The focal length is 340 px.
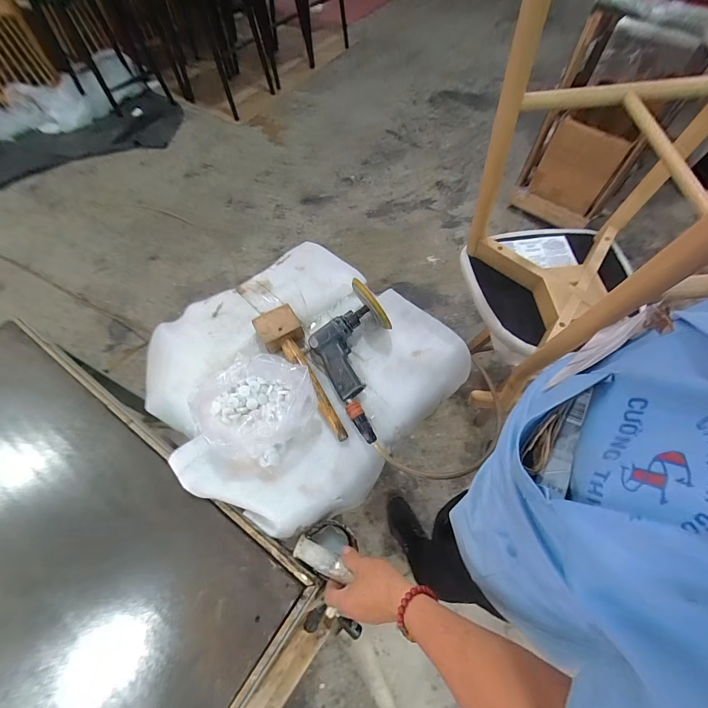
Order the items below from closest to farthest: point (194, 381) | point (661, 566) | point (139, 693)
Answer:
1. point (661, 566)
2. point (139, 693)
3. point (194, 381)

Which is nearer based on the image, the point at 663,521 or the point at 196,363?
the point at 663,521

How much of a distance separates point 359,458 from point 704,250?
0.496 metres

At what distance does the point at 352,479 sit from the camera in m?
0.557

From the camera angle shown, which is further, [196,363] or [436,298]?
[436,298]

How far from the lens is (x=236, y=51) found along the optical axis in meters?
2.076

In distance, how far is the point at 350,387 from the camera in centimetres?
58.4

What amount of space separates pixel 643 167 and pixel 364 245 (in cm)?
144.9

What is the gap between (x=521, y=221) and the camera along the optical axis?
5.953ft

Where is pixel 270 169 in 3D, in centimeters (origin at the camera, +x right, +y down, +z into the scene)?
(-48.8, -108.0, 197.1)

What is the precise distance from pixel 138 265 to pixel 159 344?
123.8cm

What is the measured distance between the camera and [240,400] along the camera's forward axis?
57.5cm

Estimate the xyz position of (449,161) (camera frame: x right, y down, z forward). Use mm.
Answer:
(597, -1202, 2099)

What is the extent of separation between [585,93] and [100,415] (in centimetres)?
104.4

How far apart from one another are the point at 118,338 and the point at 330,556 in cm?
146.2

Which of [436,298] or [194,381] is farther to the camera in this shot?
[436,298]

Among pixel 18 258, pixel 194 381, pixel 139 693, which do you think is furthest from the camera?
pixel 18 258

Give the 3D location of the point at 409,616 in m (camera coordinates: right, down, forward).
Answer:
(0.062, 0.293, 0.376)

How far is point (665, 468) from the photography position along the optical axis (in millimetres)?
153

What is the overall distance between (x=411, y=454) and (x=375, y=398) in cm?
72.3

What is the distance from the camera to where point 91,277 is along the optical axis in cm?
161.9

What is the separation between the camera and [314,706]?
0.934 m

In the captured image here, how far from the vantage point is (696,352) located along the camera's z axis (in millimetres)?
173
